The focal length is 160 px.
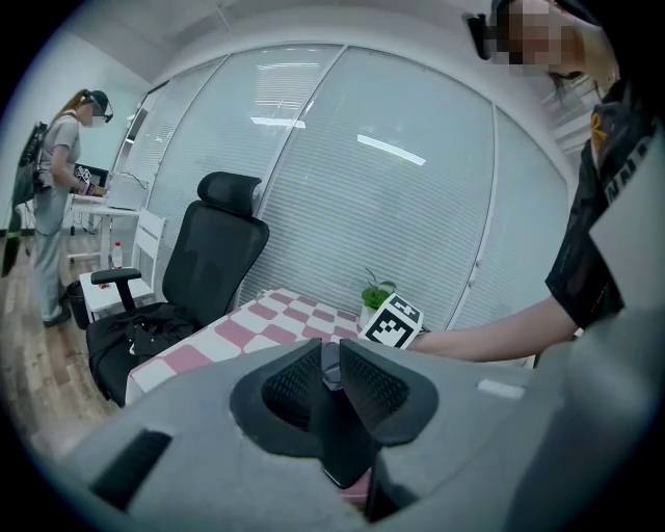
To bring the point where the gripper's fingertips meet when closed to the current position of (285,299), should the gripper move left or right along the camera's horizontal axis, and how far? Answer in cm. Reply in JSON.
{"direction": "left", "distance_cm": 19.2}

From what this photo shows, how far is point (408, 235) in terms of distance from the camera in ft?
2.16

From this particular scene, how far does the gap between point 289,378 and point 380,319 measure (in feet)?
0.56

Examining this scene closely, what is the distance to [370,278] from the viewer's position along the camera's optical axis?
0.69 metres

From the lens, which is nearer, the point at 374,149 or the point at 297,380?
the point at 297,380

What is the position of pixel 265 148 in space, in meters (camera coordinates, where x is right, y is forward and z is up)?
(-0.345, 0.663, 0.595)

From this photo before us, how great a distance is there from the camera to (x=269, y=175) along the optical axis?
2.173ft

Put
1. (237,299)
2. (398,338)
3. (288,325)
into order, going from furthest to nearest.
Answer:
(237,299) → (288,325) → (398,338)

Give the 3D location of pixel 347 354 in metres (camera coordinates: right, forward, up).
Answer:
(0.010, 0.098, -0.062)

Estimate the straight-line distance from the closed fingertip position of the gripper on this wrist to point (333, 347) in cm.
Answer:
20.2

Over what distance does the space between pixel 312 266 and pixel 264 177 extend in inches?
19.39

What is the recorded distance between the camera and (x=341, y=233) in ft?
2.24

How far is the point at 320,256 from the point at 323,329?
0.33 m

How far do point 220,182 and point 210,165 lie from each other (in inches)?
13.08

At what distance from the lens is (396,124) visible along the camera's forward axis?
603mm

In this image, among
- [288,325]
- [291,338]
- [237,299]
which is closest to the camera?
[291,338]

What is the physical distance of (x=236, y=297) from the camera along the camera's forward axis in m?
0.76

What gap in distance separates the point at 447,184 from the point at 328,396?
3.027 feet

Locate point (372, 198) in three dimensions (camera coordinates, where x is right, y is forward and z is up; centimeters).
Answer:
(17.7, 65.7, 28.8)

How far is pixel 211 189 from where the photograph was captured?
22.64 inches

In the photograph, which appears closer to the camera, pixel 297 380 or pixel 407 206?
pixel 297 380

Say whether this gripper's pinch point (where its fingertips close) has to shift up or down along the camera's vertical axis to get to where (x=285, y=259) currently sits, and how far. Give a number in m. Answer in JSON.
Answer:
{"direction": "up", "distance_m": 0.074}

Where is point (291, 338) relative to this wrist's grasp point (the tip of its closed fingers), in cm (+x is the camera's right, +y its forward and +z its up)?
(-11.6, 27.1, -14.3)

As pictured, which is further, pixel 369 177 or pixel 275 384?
pixel 369 177

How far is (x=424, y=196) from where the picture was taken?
2.080 ft

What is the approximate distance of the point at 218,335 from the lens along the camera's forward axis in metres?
0.28

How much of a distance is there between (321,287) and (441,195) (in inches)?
28.22
